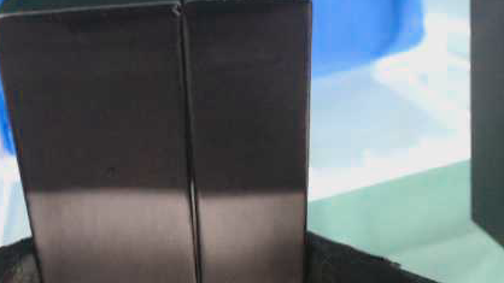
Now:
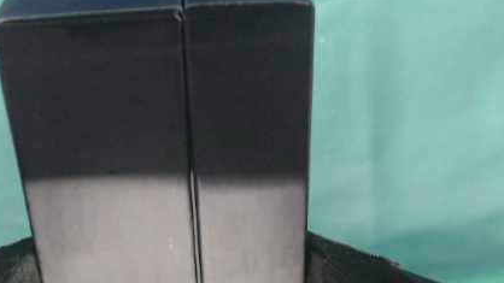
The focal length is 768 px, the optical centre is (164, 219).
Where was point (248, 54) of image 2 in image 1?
moved
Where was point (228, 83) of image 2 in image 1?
moved
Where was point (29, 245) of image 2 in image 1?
on the gripper
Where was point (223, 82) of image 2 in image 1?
moved
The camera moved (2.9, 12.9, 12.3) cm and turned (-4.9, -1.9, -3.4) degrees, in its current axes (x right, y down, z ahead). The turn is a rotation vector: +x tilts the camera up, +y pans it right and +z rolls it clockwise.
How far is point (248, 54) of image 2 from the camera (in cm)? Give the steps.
Same point in image 1: it moved, so can't triangulate
Estimated depth ≈ 12.2 cm
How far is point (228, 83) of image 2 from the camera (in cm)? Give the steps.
Same point in image 1: it moved, so can't triangulate
Estimated depth ≈ 12.5 cm
